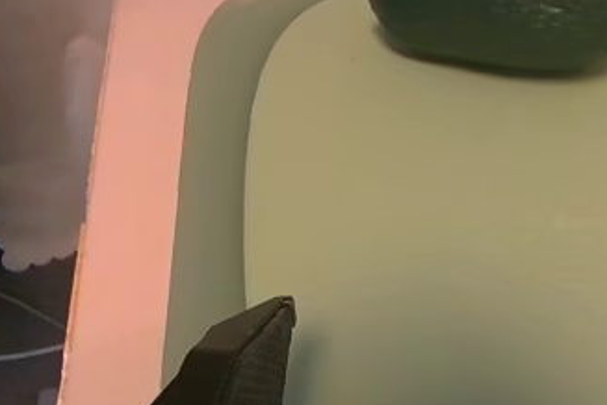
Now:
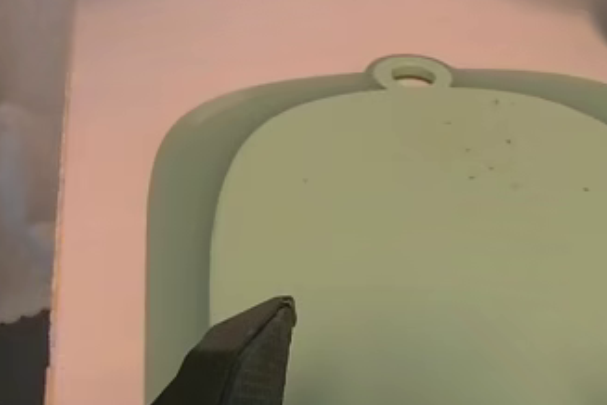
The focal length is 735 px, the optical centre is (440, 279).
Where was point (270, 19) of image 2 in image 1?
out of view
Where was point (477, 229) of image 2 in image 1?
[530, 114]
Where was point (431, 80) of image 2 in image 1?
out of view
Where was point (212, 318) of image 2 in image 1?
[248, 186]
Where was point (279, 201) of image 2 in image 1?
[323, 80]
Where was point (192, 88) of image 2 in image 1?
out of view
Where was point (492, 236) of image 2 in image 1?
[545, 121]
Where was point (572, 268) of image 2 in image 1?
out of view
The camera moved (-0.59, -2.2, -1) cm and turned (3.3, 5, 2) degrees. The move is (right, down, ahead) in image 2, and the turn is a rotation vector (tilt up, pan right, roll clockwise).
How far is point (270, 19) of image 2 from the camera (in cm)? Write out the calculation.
In image 1: out of view, so can't triangulate
Depth by eye ≈ 34.0 cm
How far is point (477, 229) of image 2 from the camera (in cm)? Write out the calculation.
In image 1: (530, 114)
Lens distortion: small
Corrected for the turn = (530, 114) rotated by (-3.3, -5, -2) degrees = (460, 157)
Shift in y = 157 - 229 = -72 px
Pixels from centre = 157 - 279 = -122 px
Depth = (focal length × move down - pixels from centre × move ahead) / shift = (735 × (-2.2) - (-122) × (-1)) / (-72) = (-1617 - 122) / (-72) = -1739 / (-72) = 24.2 cm
